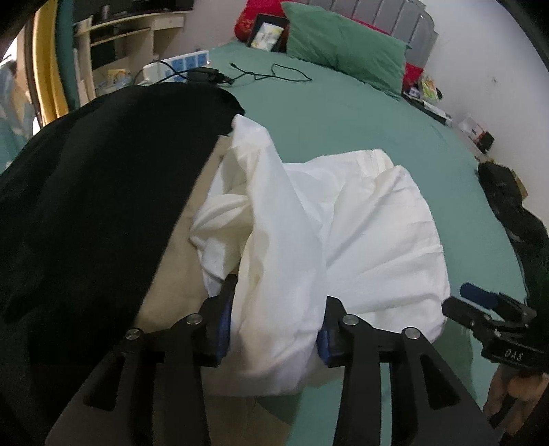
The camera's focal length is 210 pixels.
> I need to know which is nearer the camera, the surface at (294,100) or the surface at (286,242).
surface at (286,242)
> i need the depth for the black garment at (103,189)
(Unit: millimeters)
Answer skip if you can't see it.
90
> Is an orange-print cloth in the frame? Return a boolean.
False
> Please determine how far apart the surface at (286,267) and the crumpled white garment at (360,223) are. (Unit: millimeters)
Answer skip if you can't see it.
94
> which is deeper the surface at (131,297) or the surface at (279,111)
surface at (279,111)
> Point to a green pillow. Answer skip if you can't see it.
(343,51)
